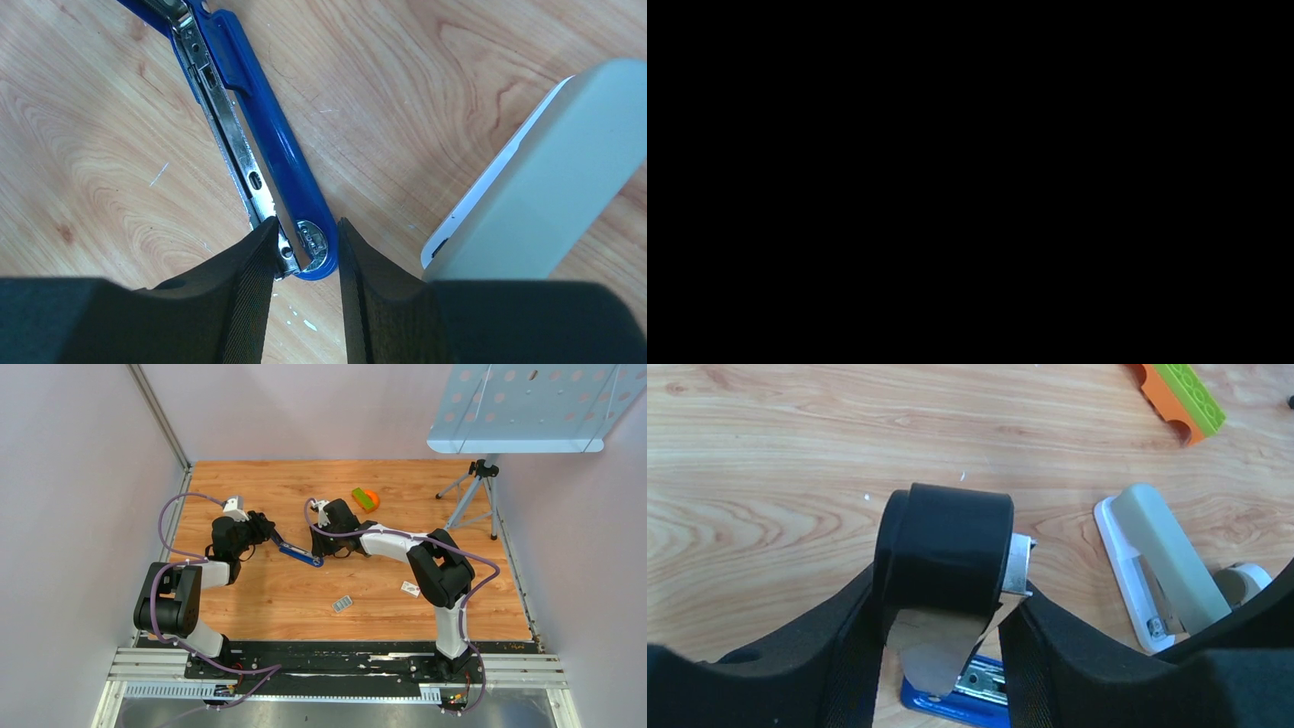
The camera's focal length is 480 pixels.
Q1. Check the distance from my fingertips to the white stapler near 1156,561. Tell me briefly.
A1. 19.2 cm.

